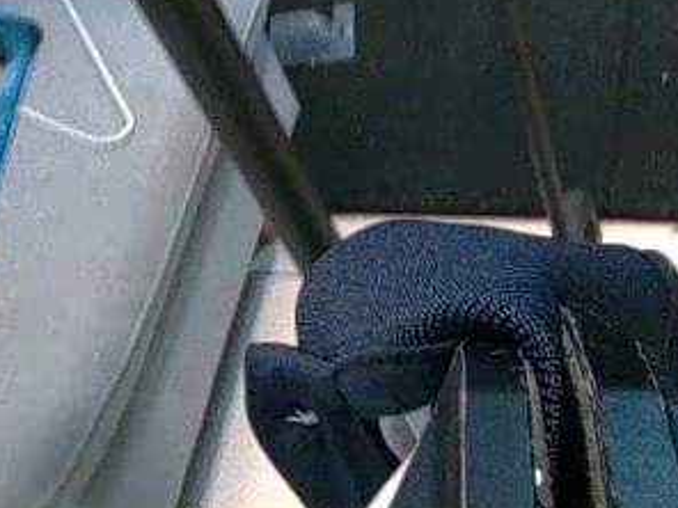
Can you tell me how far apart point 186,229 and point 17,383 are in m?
0.17

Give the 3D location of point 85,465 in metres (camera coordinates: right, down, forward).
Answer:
(-0.155, 0.131, 0.609)

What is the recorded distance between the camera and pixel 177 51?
24.2 cm

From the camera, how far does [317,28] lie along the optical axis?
1214 mm

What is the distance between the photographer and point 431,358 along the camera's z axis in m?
0.11

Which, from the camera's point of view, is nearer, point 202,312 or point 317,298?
point 317,298

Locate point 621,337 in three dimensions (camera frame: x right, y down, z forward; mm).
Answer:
(30, 9, 95)

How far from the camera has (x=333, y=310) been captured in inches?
5.07

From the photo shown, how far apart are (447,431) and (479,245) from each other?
0.159ft

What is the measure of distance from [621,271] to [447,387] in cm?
6.4

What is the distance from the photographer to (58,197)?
0.67 m

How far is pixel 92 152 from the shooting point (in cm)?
69.0

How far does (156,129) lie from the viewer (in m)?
0.70

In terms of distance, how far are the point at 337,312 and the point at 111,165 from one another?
580 millimetres

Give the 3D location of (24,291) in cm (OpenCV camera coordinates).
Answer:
(-19.9, 2.4, 62.8)

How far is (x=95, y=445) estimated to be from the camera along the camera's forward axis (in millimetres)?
614

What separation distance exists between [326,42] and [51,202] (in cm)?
60.9

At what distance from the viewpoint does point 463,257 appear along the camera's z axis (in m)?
0.12

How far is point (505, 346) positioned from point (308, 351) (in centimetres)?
3.8
